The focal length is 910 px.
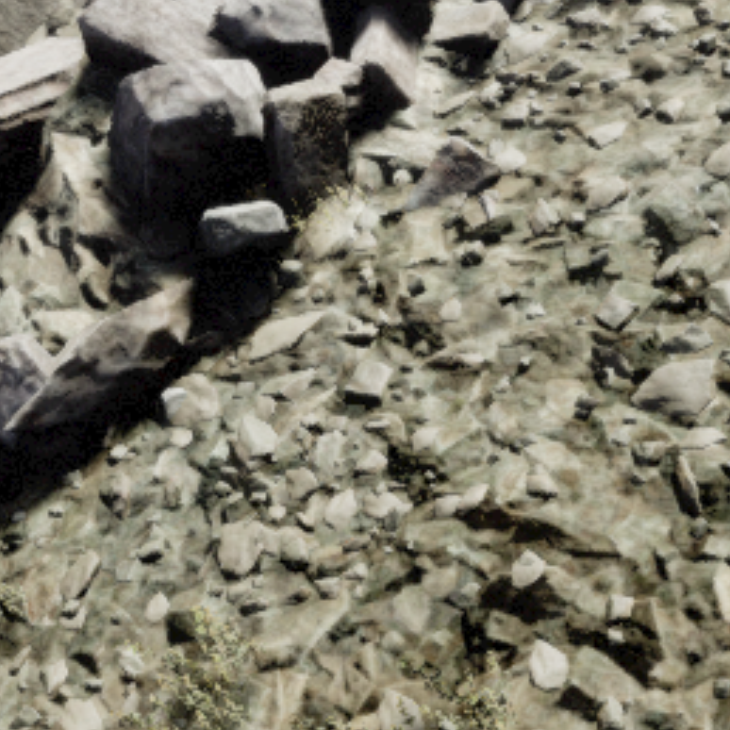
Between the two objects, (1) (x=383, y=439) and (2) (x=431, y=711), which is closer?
(2) (x=431, y=711)

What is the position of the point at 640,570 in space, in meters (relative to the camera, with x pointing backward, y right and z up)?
(-2.28, 0.74, -0.55)

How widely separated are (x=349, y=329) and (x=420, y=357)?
34 cm

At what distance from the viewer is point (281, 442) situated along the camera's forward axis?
311cm

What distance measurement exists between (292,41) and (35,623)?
2486mm

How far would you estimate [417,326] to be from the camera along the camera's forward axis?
3242mm

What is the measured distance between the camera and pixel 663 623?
2.16 metres

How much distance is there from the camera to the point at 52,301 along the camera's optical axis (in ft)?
12.3

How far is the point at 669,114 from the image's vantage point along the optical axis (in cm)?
344

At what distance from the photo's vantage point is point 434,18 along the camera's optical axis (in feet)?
14.4

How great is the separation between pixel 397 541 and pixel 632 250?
130 cm

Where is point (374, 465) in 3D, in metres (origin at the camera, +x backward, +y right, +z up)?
(-2.87, 0.04, -0.33)

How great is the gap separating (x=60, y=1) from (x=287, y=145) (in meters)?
1.77

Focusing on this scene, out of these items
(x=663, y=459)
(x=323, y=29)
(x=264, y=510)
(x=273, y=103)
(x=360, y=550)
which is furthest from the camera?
(x=323, y=29)

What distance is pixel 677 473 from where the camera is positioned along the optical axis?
2401 mm

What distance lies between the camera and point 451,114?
13.3 ft

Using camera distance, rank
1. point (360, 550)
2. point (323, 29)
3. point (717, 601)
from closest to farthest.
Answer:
point (717, 601) < point (360, 550) < point (323, 29)

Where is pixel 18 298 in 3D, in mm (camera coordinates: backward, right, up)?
(-3794, -1325, 222)

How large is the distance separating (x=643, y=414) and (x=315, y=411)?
112 cm

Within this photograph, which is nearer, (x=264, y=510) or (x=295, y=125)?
(x=264, y=510)

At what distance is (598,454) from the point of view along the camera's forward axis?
8.48 feet

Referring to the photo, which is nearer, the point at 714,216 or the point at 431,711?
the point at 431,711

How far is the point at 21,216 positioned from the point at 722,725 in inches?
134
